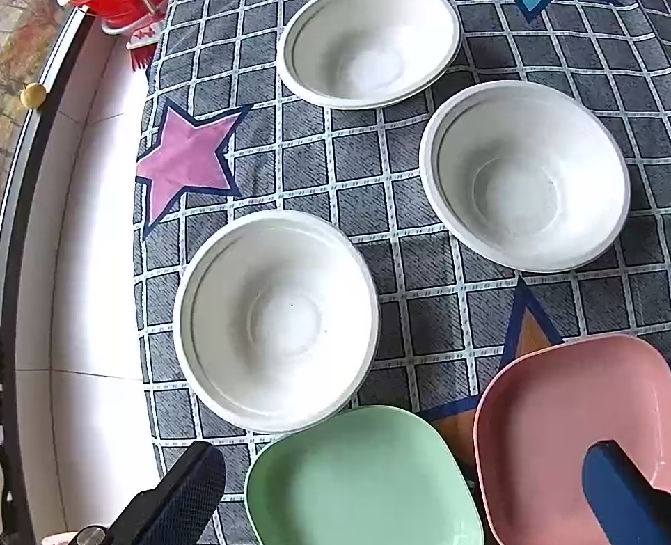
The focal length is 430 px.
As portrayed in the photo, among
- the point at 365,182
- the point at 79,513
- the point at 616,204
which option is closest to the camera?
the point at 616,204

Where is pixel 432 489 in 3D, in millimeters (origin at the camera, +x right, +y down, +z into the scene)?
(62, 145, 255)

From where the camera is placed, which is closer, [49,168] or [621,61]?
[621,61]

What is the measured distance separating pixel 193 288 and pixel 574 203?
10.25 inches

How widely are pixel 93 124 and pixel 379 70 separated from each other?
1288 millimetres

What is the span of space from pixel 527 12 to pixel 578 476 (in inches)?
15.14

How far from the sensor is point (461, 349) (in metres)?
0.272

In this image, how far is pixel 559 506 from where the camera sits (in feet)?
0.776

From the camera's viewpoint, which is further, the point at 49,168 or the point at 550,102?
the point at 49,168

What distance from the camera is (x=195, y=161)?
0.339 meters

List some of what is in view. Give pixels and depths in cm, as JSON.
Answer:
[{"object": "green plate", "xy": [363, 514], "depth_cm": 26.5}]

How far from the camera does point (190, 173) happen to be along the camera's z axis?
1.107 feet

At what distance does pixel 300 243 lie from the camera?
0.890 ft

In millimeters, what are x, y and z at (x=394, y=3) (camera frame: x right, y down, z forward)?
(36, -211, 286)

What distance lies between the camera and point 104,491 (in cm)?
99.6

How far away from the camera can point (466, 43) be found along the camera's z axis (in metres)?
0.309

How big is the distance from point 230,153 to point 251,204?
51mm

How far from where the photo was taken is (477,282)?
277 mm
